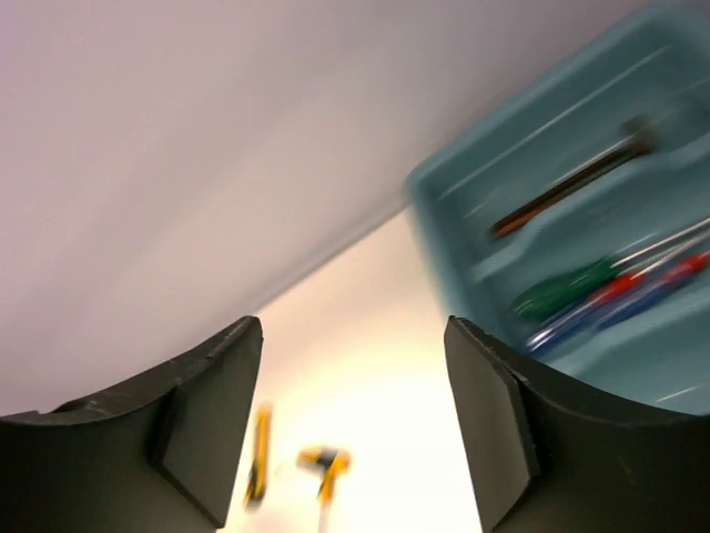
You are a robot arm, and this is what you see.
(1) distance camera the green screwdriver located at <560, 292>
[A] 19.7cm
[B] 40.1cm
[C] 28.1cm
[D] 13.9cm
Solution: [B] 40.1cm
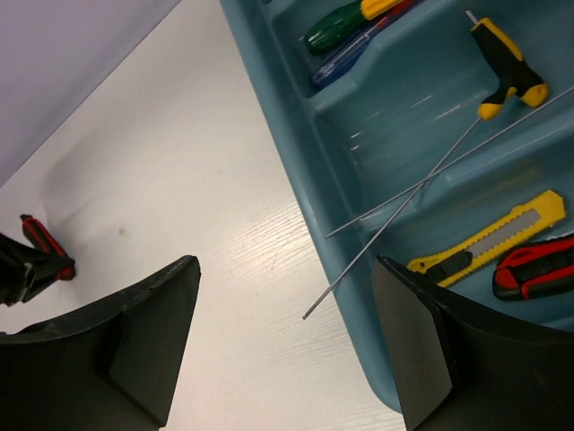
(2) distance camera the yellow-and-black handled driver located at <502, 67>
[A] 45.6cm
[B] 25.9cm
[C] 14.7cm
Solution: [B] 25.9cm
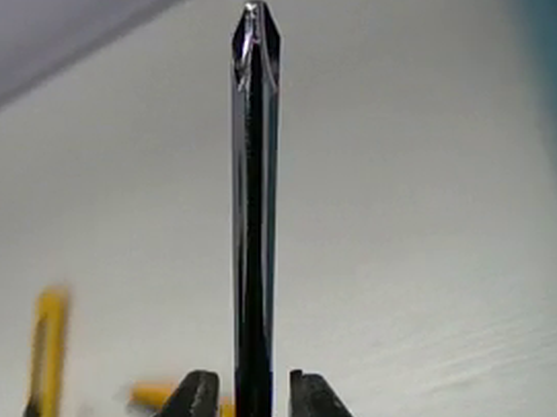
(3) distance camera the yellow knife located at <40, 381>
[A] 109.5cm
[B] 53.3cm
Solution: [B] 53.3cm
